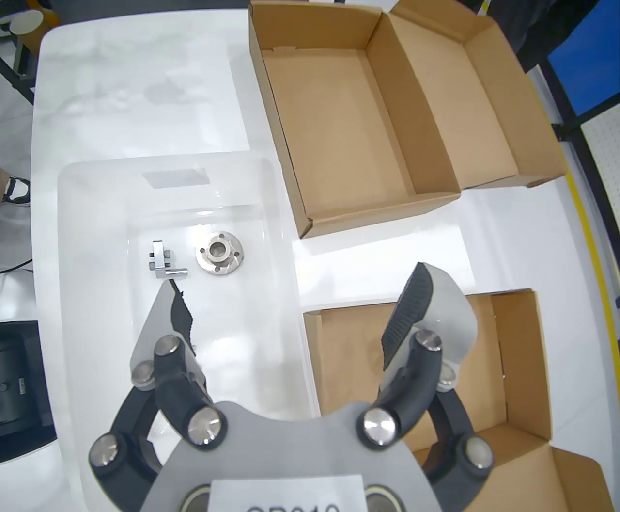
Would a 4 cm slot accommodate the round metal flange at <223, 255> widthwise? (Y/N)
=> N
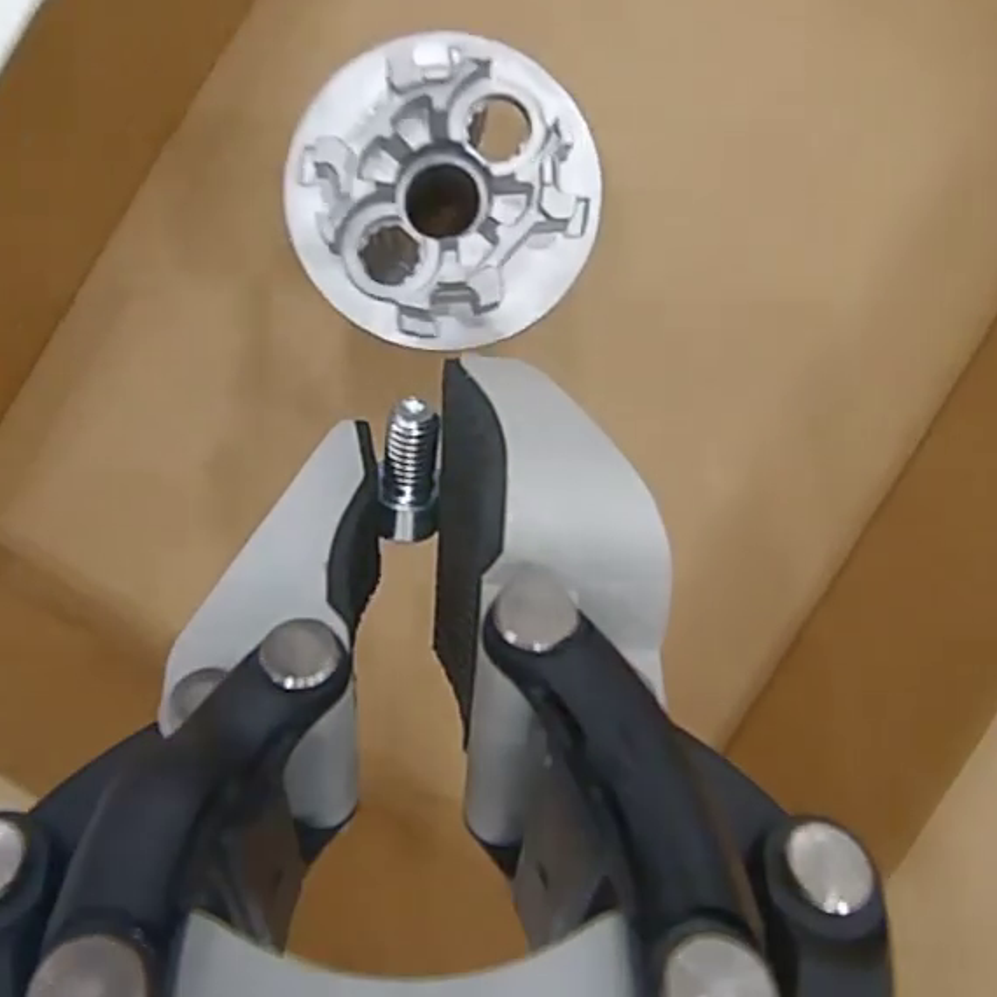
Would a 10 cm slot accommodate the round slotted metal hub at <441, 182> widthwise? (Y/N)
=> Y
